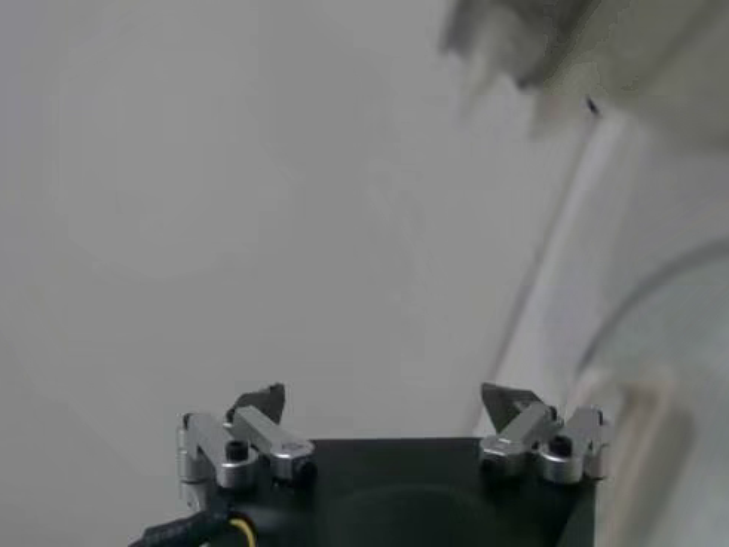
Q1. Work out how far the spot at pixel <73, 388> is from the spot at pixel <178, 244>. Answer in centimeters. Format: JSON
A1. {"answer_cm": 24}

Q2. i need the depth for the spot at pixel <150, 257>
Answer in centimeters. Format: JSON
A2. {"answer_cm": 64}

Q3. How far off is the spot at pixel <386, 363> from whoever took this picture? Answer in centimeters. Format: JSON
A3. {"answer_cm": 65}

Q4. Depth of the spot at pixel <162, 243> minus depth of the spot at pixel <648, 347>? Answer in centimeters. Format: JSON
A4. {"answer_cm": 29}

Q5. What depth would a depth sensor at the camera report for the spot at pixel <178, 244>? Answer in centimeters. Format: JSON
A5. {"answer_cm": 64}

